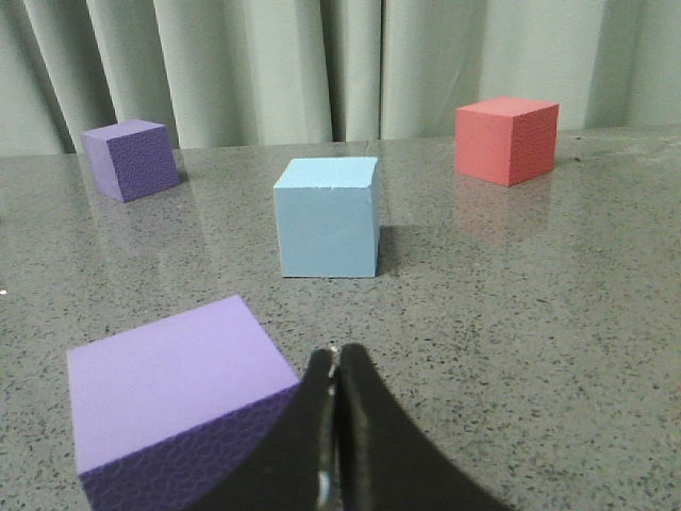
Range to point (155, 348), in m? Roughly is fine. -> 0.18
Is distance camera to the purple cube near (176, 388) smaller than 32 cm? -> yes
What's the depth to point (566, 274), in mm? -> 312
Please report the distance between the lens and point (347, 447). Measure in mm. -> 90
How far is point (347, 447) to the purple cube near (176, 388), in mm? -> 84
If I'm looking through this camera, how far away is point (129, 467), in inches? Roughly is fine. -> 5
